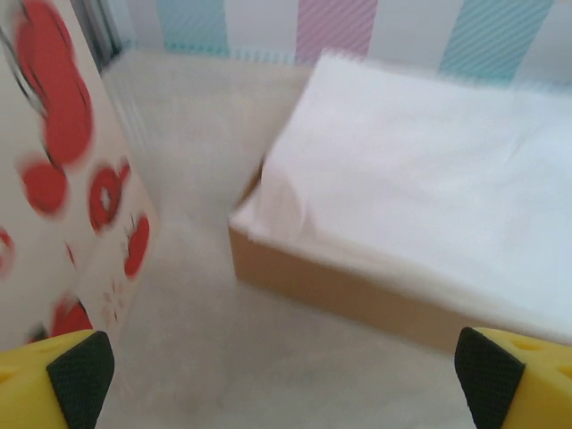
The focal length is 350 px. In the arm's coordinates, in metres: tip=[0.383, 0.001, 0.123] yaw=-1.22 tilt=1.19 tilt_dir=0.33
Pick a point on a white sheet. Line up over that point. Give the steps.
White sheet: at (441, 178)
Spot straight below the gripper: below the image
Gap right in the image ≈ 0.095 m
Gap up in the image ≈ 0.114 m
Image right, in the arm's axes = (cos(yaw), sin(yaw)) = (cos(-1.22), sin(-1.22)) = (0.344, -0.939)
Image up, in the arm's axes = (-sin(yaw), cos(yaw)) = (0.939, 0.344)
Move = gap right * image right + gap up * image up = 0.095 * (0.344, -0.939) + 0.114 * (0.939, 0.344) = (0.140, -0.050) m
New position = tip + move = (0.383, 0.001) + (0.140, -0.050) = (0.523, -0.049) m
Length of the move = sqrt(0.140^2 + (-0.050)^2) = 0.149 m
Lined up before the move (within 0.02 m)? 0.149 >= 0.02, so no
